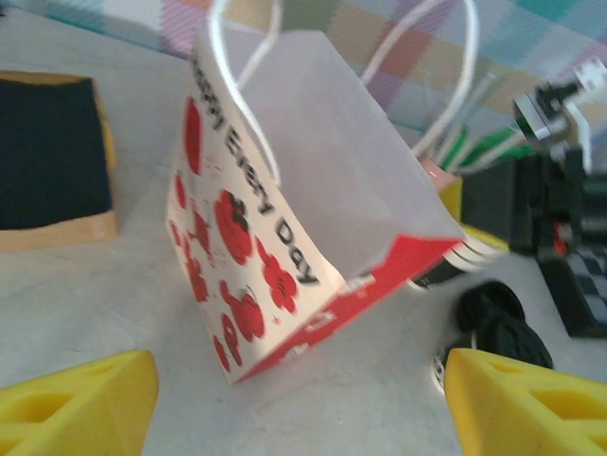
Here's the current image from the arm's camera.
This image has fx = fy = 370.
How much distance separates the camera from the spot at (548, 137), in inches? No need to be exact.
11 inches.

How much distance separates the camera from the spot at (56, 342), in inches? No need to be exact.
14 inches.

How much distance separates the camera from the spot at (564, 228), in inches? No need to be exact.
9 inches.

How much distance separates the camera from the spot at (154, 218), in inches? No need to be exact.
18 inches.

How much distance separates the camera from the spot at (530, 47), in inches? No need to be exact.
25 inches.

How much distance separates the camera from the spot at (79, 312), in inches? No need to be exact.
15 inches.

